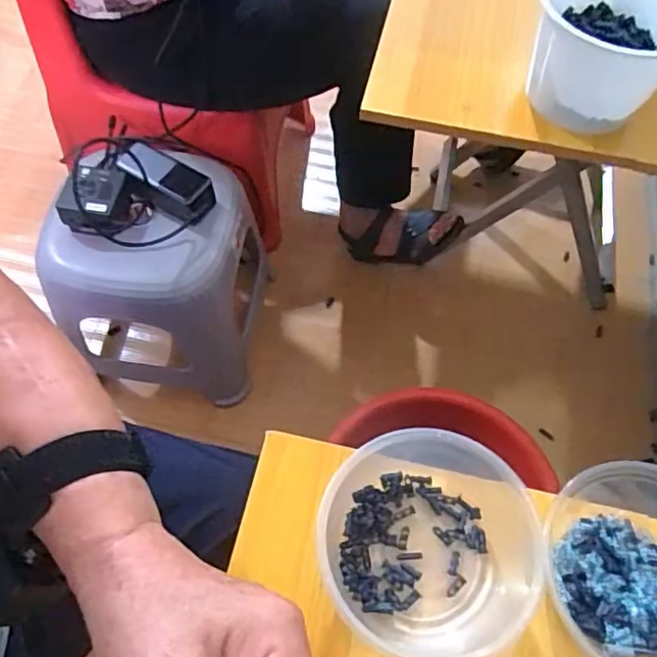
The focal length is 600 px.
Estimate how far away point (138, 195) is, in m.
0.77
